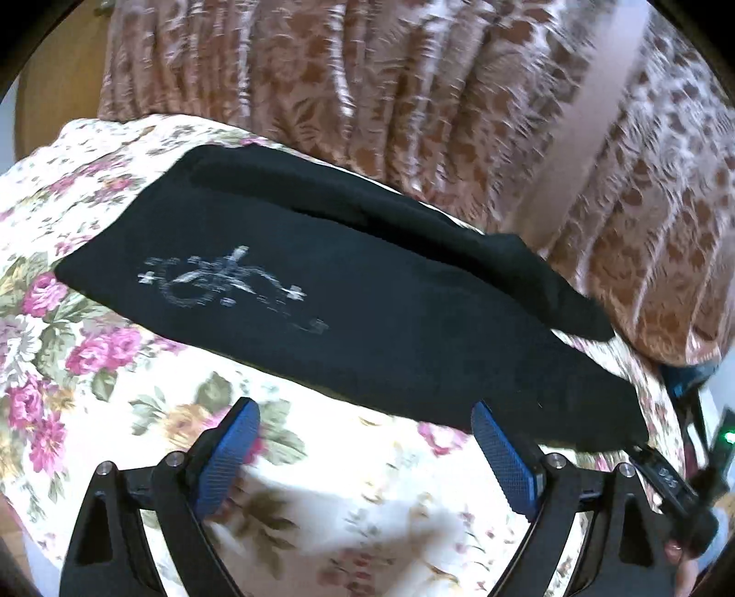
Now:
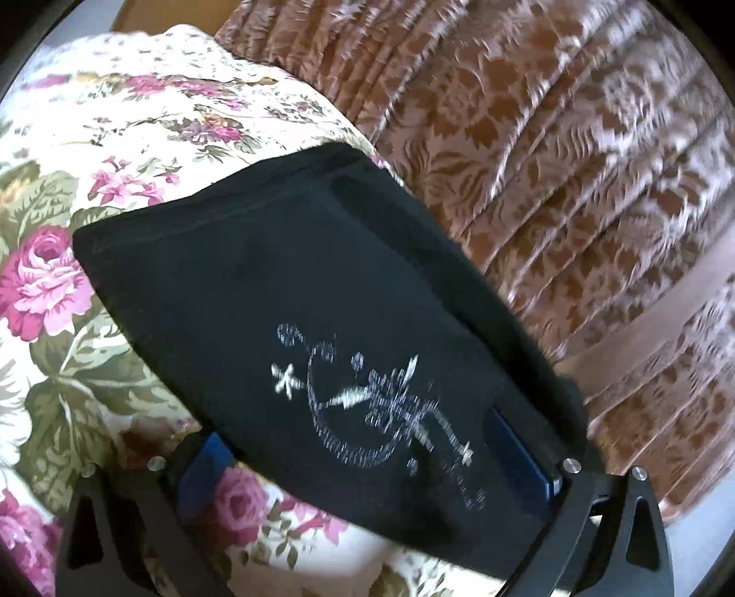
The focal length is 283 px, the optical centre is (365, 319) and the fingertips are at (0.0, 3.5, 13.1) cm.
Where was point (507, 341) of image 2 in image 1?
[359, 214]
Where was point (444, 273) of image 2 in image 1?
[289, 190]
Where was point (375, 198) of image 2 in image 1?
[226, 169]
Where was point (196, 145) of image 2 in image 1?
[105, 202]
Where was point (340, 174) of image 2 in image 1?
[196, 167]
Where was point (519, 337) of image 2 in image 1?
[362, 208]
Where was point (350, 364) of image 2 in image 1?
[188, 262]
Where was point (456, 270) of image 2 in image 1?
[298, 184]
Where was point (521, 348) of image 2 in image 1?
[370, 214]
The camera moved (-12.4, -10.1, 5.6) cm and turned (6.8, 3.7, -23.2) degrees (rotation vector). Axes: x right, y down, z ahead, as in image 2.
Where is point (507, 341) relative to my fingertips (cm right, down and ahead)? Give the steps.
In image 1: (359, 214)
Lens distortion: too large to triangulate
Estimated depth ~ 24.8 cm
Right of the camera ~ 13.8 cm
Down from the camera ~ 2.1 cm
From the fingertips = (right, down, depth) - fingertips = (13.8, 2.1, 24.8) - (0.0, 3.5, 13.1) = (13.8, -1.4, 11.7) cm
Is that point where the fingertips would close? no
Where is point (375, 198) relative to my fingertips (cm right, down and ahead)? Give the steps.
In image 1: (226, 169)
Lens distortion: too large to triangulate
Estimated depth ~ 22.8 cm
Right of the camera ~ 0.9 cm
Down from the camera ~ -10.5 cm
From the fingertips = (right, down, depth) - fingertips = (0.9, -10.5, 22.8) - (0.0, 3.5, 13.1) = (0.9, -14.0, 9.7) cm
Is that point where the fingertips would close? no
